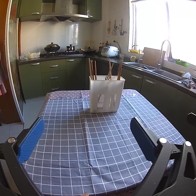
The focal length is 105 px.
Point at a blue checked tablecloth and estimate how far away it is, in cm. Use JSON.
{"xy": [88, 141], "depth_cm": 31.7}
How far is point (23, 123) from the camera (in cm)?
126.4
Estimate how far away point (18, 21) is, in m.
1.361
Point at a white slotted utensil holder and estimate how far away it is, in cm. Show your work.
Pixel: (106, 95)
Opposite edges: (89, 94), (121, 94)
Size in pixels = 121 − 89 = 32 px
Real size ≈ 13.8 cm
Distance from the camera = focal length × real size / size in pixels = 105 × 13.8 / 32 = 45.3 cm
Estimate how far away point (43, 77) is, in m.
1.762
